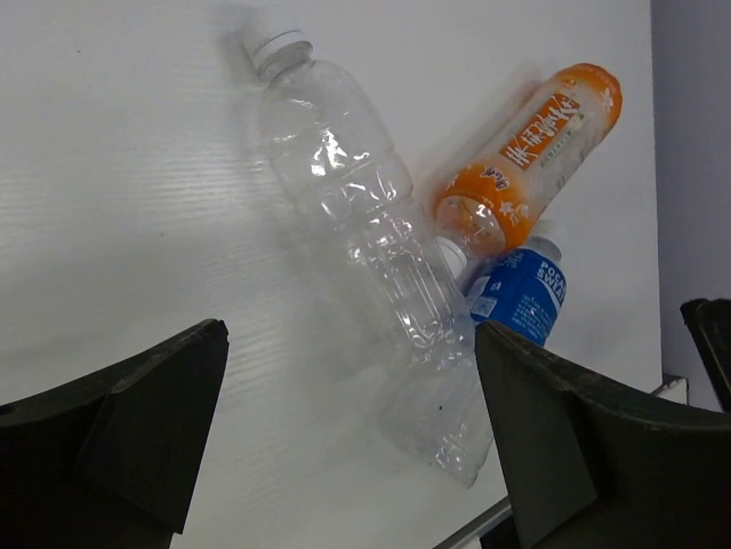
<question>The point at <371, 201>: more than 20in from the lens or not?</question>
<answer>no</answer>
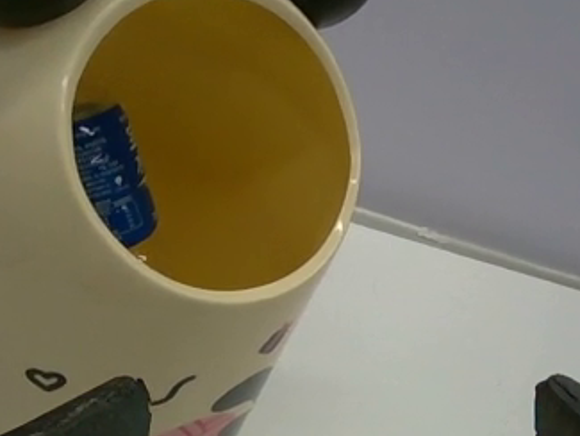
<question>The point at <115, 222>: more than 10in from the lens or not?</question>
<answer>yes</answer>
